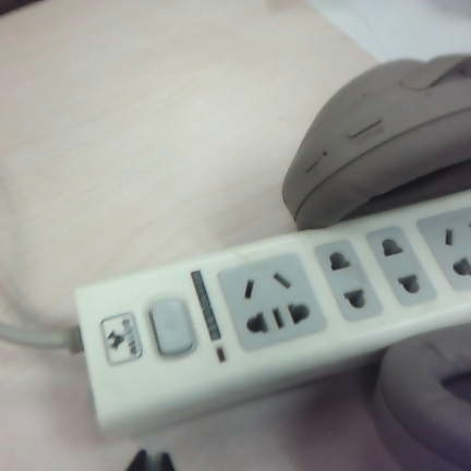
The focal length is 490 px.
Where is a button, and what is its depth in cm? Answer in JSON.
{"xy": [171, 328], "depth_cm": 18.0}
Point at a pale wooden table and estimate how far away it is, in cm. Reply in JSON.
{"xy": [117, 131], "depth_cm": 26.8}
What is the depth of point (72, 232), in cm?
23.8
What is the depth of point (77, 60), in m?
0.291
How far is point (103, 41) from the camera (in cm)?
29.8
